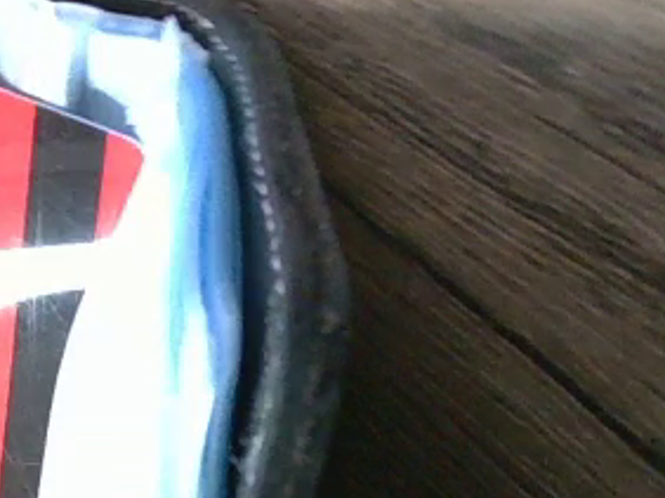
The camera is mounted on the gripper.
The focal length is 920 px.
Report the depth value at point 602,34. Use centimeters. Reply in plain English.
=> Seen from the camera, point 602,34 lies at a depth of 6.7 cm.
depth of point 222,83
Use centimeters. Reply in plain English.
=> Seen from the camera, point 222,83 lies at a depth of 9.0 cm.
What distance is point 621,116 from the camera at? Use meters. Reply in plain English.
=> The distance from the camera to point 621,116 is 0.067 m.
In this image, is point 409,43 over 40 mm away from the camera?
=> yes
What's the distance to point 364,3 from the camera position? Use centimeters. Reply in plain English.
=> The range from the camera to point 364,3 is 8.5 cm.
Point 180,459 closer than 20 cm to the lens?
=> yes
